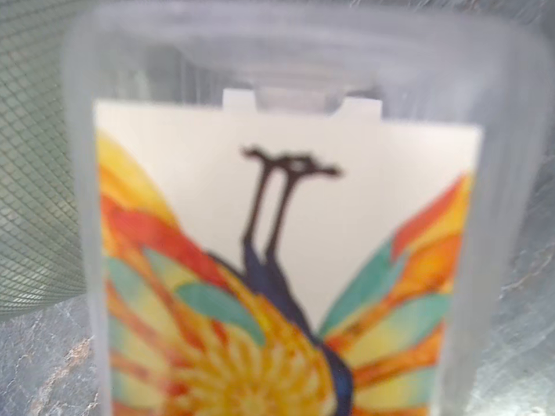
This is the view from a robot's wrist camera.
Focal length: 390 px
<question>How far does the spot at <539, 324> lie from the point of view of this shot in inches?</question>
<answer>6.2</answer>
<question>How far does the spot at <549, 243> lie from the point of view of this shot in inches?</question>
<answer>6.1</answer>
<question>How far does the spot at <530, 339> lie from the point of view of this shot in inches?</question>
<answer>6.2</answer>
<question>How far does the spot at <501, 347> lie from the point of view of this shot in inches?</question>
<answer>6.3</answer>
